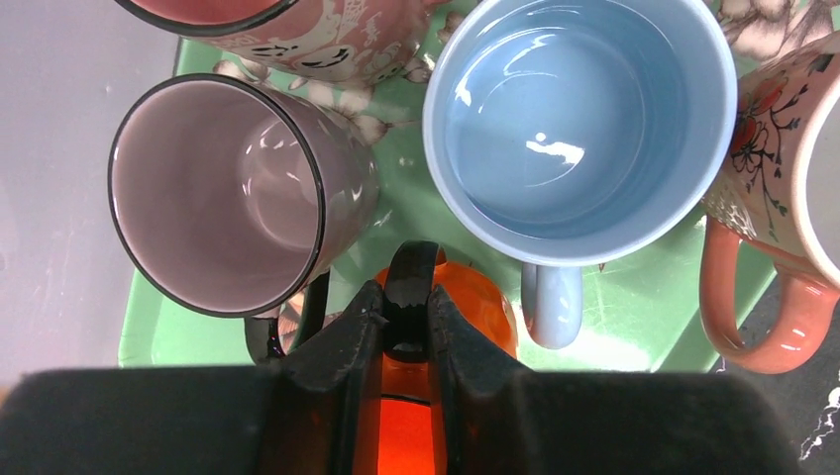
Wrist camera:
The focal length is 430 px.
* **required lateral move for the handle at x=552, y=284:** right
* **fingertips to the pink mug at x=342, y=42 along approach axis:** 0.06 m
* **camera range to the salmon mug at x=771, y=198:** 0.11 m
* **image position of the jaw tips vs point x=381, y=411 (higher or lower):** higher
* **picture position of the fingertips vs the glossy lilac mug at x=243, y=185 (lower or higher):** lower
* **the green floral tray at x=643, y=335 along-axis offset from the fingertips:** 0.02 m
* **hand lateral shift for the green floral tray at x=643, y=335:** 0.12 m right
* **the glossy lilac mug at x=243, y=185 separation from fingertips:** 0.13 m
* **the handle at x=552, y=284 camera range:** 0.15 m
